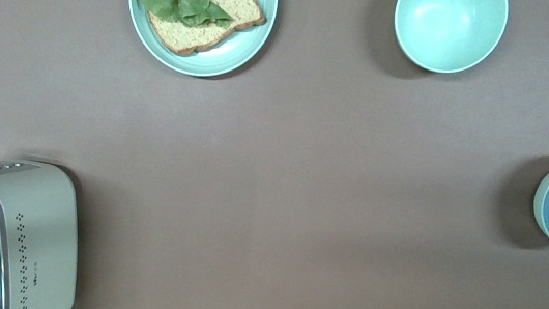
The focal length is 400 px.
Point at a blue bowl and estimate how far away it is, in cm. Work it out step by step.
Position in the image: (453, 6)
Opposite edges: (395, 13), (507, 13)
Apparent size = 507 - 395 = 112 px
Real size ≈ 13.2 cm
Distance from the camera = focal length * real size / apparent size = 400 * 13.2 / 112 = 47.1 cm
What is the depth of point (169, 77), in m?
0.57
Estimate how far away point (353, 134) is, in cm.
57.1
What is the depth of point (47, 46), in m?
0.57
